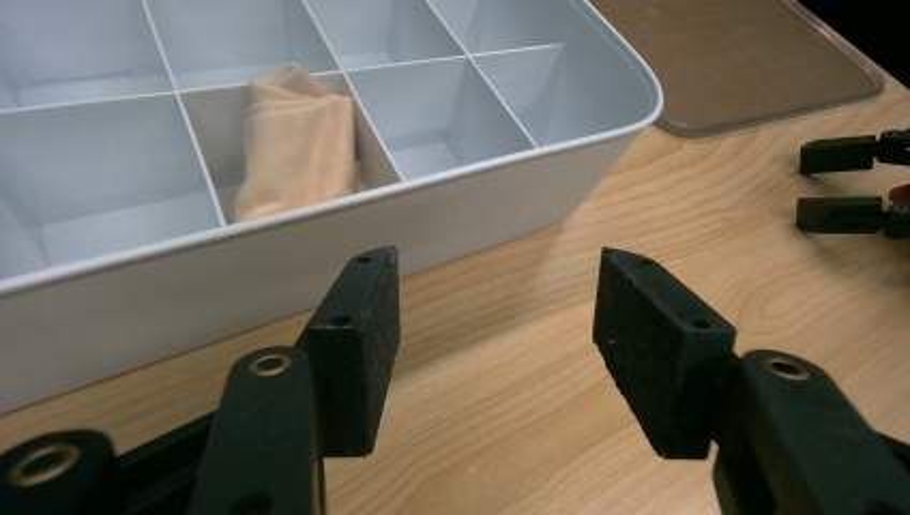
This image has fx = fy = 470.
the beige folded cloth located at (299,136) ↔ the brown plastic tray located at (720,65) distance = 37.1 cm
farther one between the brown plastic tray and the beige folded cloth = the brown plastic tray
